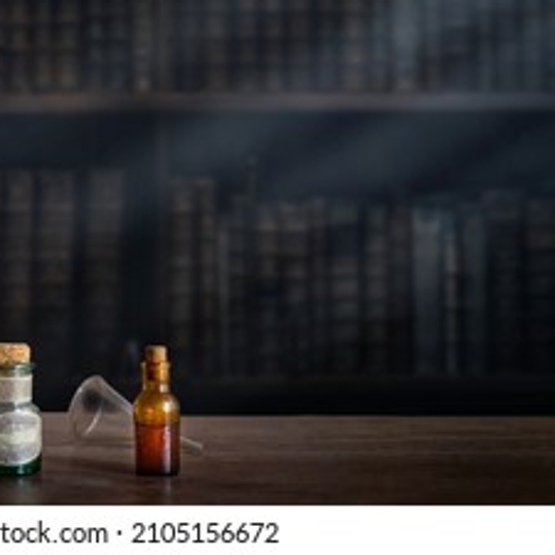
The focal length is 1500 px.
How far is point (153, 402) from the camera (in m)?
1.135
